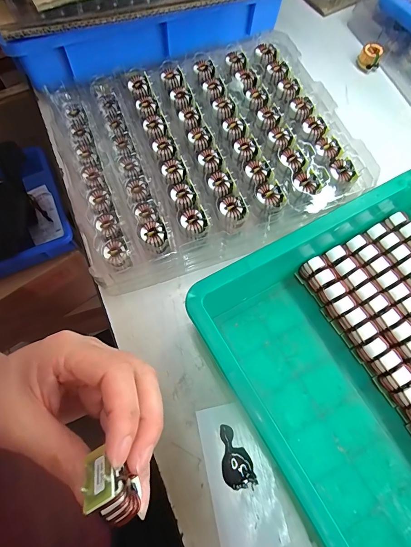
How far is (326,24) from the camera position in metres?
0.480

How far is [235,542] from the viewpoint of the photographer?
0.817 ft

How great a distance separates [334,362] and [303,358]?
0.028m

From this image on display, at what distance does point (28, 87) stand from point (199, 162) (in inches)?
18.53

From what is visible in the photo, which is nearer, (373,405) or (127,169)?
(373,405)

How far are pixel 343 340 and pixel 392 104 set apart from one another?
338mm

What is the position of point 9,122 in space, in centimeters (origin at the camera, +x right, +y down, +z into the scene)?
(-38.6, -29.9, 61.3)

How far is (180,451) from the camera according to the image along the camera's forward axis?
0.273 m

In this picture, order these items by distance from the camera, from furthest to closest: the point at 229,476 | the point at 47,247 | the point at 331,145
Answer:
the point at 47,247 > the point at 331,145 > the point at 229,476

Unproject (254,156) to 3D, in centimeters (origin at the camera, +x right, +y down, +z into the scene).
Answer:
(5.2, -12.5, 33.3)

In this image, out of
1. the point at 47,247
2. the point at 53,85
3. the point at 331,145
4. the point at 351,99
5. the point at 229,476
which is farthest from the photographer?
the point at 47,247

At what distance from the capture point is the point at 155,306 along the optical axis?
31.9 centimetres

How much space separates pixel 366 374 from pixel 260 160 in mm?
235

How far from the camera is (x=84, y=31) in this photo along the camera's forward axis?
1.128 feet

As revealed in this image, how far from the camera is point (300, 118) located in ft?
1.150

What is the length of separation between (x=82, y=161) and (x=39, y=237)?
0.386 meters

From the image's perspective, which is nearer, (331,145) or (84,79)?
(331,145)

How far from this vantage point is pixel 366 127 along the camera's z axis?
0.421m

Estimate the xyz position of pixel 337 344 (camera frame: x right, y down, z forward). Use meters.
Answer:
(0.127, 0.068, 0.299)

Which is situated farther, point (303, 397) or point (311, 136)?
point (311, 136)

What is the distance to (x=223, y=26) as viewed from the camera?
1.420 feet

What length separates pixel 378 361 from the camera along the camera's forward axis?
0.273m

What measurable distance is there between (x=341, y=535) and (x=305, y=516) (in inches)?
1.13
